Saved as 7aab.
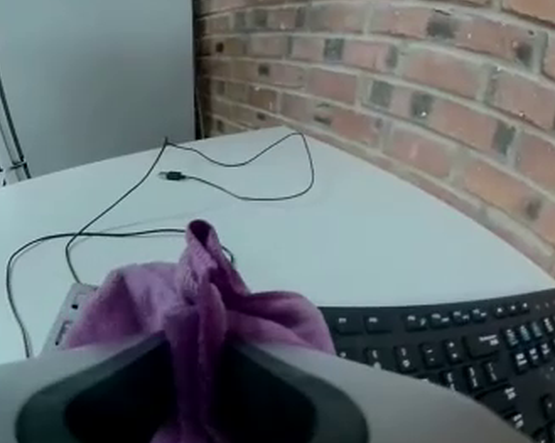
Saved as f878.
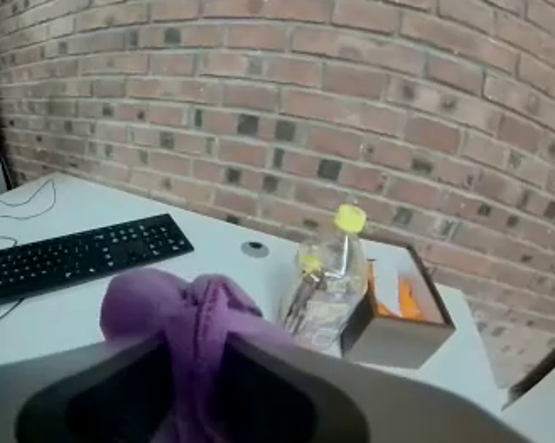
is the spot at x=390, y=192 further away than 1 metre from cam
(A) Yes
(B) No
(B) No
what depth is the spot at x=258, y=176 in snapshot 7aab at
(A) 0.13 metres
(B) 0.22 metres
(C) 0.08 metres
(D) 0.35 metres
(D) 0.35 metres
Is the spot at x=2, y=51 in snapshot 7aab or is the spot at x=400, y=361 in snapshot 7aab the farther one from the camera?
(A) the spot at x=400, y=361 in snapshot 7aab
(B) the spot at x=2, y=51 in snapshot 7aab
(B) the spot at x=2, y=51 in snapshot 7aab
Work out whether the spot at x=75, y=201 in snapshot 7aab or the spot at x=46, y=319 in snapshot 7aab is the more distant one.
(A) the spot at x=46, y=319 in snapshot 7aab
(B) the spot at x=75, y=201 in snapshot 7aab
(B) the spot at x=75, y=201 in snapshot 7aab
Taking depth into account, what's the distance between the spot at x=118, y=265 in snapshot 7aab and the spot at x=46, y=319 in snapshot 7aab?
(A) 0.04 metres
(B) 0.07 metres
(B) 0.07 metres
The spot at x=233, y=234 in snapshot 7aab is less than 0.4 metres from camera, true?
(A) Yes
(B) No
(A) Yes
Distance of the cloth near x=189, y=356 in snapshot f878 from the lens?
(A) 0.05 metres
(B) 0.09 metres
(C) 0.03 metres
(B) 0.09 metres
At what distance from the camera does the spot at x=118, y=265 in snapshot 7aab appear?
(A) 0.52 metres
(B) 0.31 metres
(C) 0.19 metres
(C) 0.19 metres
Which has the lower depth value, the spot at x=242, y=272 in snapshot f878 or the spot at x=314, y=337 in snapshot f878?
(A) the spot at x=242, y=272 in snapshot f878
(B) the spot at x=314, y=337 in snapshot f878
(B) the spot at x=314, y=337 in snapshot f878
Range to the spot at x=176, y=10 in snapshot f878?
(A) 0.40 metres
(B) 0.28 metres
(A) 0.40 metres
